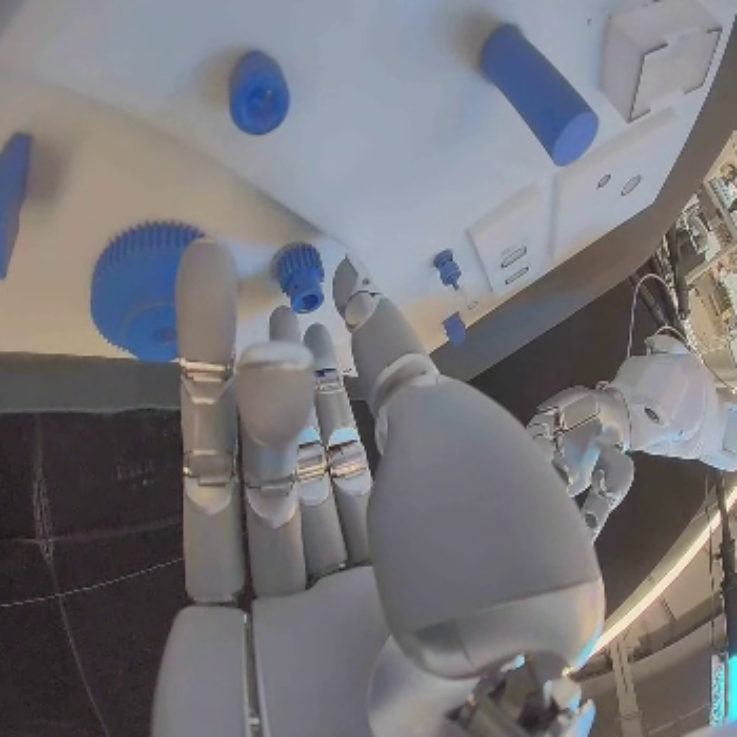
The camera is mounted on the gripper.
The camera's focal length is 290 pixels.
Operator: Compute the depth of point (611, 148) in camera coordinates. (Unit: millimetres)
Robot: 119mm
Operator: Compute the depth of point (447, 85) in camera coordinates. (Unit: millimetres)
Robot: 76mm
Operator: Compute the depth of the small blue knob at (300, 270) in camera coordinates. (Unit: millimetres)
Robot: 118mm
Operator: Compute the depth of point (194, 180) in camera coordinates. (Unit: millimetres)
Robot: 79mm
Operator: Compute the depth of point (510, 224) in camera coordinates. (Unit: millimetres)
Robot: 161mm
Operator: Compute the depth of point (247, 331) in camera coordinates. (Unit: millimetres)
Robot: 161mm
